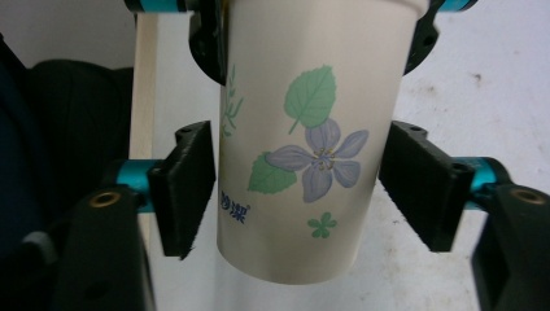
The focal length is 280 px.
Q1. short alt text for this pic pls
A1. Flower-print cup between black gripper fingers

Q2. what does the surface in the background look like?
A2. It's a pale, whitish surface with a few small dark marks on it.

Q3. Where along the depth axis is the spot at [467, 58], counting from the camera? Tell me briefly.
A3. Depth: 24.4 centimetres.

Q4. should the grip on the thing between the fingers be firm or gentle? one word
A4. Gentle

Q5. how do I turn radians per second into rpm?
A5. Multiply by 60 and divide by 2π, which is about 9.55 rpm per rad/s.

Q6. What's the distance from my viewpoint to the cup @ [311, 97]? Tell me briefly.
A6. 6.4 centimetres or so.

